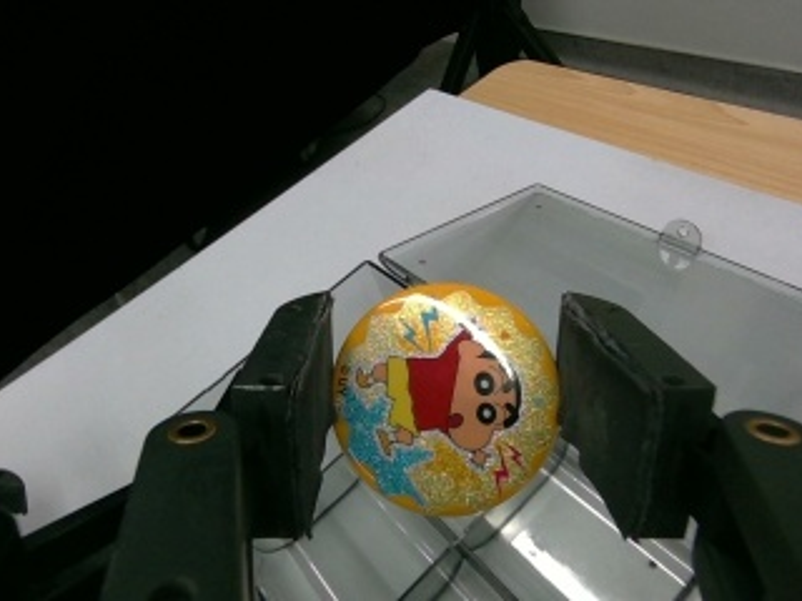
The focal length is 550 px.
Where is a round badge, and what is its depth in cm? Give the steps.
Location: (444, 386)
Edge pixels: (446, 284), (446, 514)
Size in the image = 514 − 284 = 230 px
Real size ≈ 3.9 cm
Distance from the camera = focal length × real size / size in the image = 550 × 3.9 / 230 = 9.3 cm
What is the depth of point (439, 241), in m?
0.291
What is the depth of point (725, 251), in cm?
26.8
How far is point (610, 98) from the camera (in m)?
0.410
